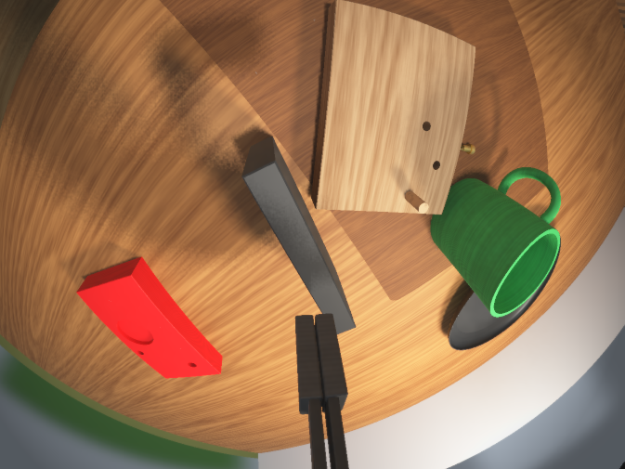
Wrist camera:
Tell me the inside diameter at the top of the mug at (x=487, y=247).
Approximately 7.8 cm.
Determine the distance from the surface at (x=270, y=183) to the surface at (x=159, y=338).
Approximately 22.4 cm.
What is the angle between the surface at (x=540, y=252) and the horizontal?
Approximately 90 deg.
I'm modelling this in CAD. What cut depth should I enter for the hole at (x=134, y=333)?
Approximately 0.5 cm.
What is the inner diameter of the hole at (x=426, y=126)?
Approximately 0.7 cm.
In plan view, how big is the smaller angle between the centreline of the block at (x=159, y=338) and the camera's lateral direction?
Approximately 76 deg.
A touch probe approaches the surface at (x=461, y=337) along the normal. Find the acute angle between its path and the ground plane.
Approximately 64 deg.
